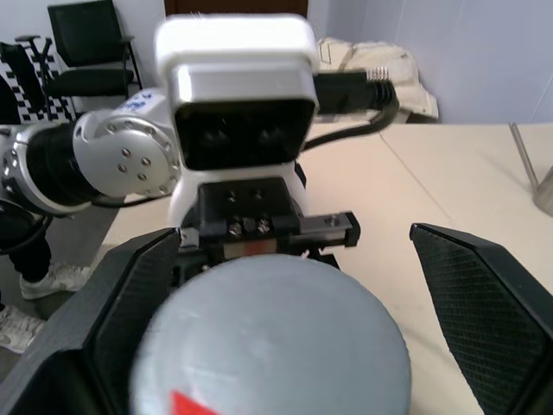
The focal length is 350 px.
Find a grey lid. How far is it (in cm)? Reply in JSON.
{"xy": [271, 335], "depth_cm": 6.5}
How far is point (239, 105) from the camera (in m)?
0.10
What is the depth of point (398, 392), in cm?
6.3
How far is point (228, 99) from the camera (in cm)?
9.6
